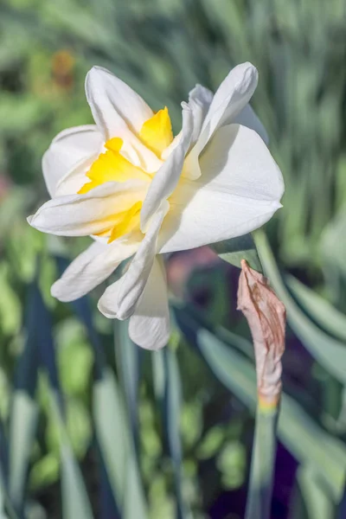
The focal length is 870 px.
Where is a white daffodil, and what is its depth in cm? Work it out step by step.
Position in the image: (156, 190)
Opposite edges: (60, 299), (257, 73)
Size in pixels = √((257 - 60)² + (299 - 73)²) = 300 px
Actual size ≈ 9.2 cm
Distance from the camera = focal length × actual size / size in pixels = 870 × 9.2 / 300 = 26.7 cm
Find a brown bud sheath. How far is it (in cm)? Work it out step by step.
Position in the image: (264, 330)
Opposite edges: (243, 259), (274, 405)
Size in pixels = √((274 - 243)² + (405 - 259)²) = 149 px
Actual size ≈ 4.5 cm
Distance from the camera = focal length × actual size / size in pixels = 870 × 4.5 / 149 = 26.3 cm
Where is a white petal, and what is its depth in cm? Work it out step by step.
Position in the image: (224, 193)
Opposite edges: (167, 252), (266, 147)
Size in pixels = √((266 - 167)² + (252 - 147)²) = 144 px
Actual size ≈ 4.4 cm
Distance from the camera = focal length × actual size / size in pixels = 870 × 4.4 / 144 = 26.6 cm
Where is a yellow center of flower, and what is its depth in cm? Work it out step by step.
Position in the image: (128, 171)
Opposite edges: (99, 235), (164, 107)
Size in pixels = √((164 - 99)² + (235 - 107)²) = 144 px
Actual size ≈ 4.5 cm
Distance from the camera = focal length × actual size / size in pixels = 870 × 4.5 / 144 = 27.2 cm
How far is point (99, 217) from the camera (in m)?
0.262
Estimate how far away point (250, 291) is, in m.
0.261
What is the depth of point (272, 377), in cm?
27.1
